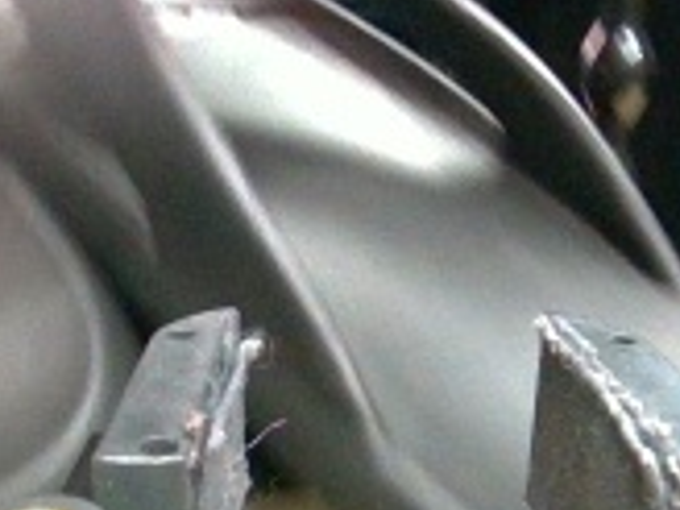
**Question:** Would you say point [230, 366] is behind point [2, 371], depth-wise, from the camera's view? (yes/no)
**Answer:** No

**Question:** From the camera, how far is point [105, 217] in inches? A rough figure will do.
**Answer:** ~7 in

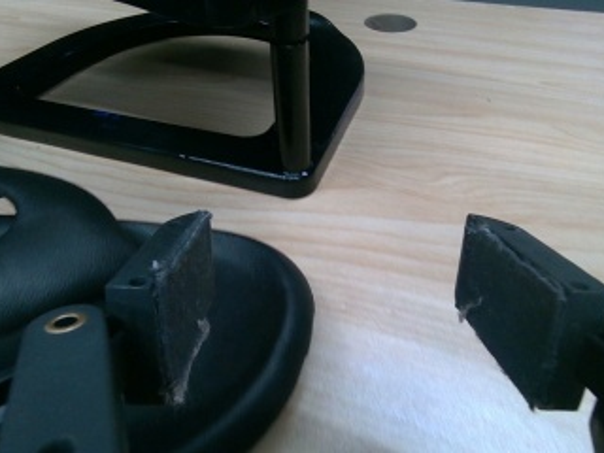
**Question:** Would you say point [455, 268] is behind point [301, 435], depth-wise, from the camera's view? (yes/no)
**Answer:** Yes

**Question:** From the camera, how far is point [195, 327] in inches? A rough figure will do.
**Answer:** ~3 in

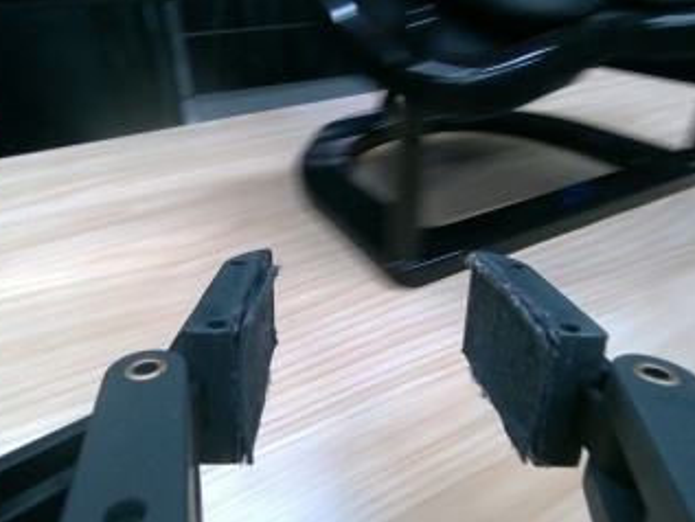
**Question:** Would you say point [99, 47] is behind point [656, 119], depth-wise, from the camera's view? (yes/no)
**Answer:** Yes

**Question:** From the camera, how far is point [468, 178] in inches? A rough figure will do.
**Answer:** ~14 in

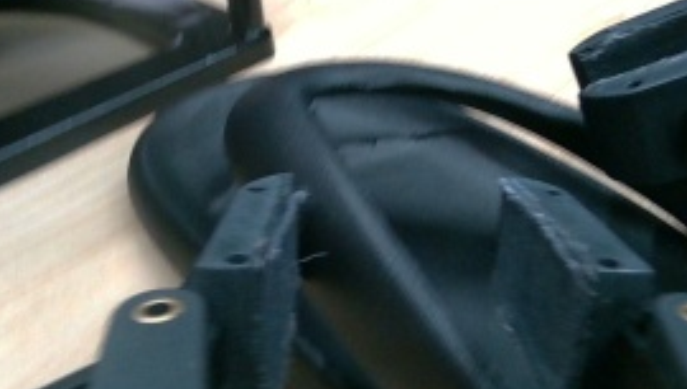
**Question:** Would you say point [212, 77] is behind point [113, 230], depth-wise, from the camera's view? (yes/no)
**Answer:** Yes

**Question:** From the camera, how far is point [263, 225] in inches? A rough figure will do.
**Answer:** ~3 in

